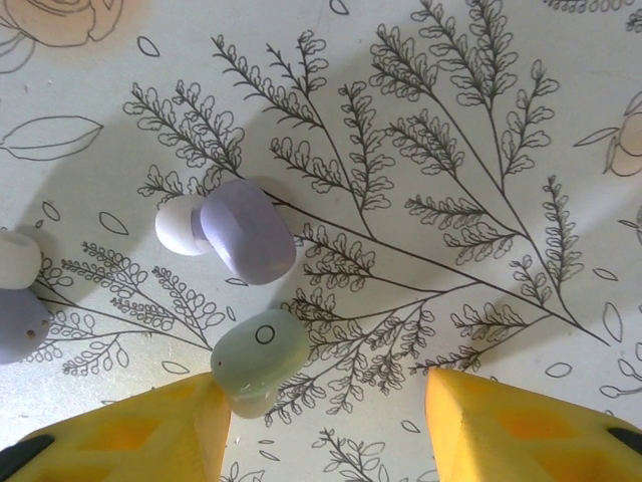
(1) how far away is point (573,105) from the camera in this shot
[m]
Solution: 0.081
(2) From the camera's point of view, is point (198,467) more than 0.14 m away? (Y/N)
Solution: N.
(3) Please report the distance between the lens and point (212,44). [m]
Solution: 0.076
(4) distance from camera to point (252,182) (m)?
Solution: 0.083
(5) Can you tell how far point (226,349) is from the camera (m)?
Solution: 0.083
